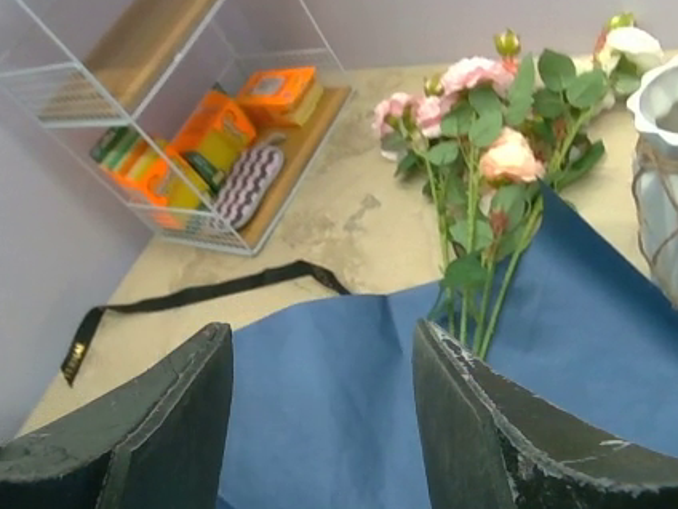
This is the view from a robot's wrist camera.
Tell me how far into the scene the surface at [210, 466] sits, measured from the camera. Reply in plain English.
That's 11.8 cm.
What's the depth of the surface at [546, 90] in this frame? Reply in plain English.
That's 64.4 cm.
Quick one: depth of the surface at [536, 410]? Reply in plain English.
9.1 cm, roughly.
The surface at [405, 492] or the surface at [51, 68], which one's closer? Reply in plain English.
The surface at [405, 492] is the nearer one.
